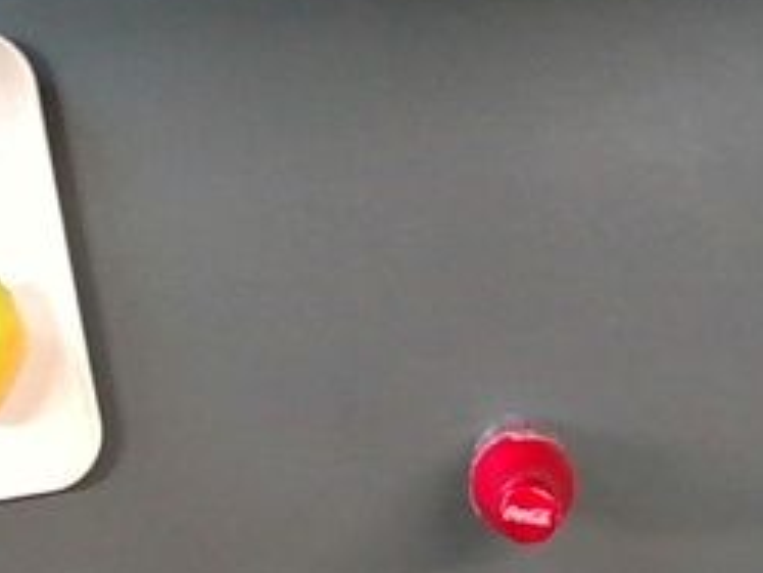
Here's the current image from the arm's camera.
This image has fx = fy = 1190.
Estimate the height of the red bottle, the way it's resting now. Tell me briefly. As it sits, the red bottle is 0.16 m tall.
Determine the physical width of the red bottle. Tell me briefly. The width of the red bottle is 0.06 m.
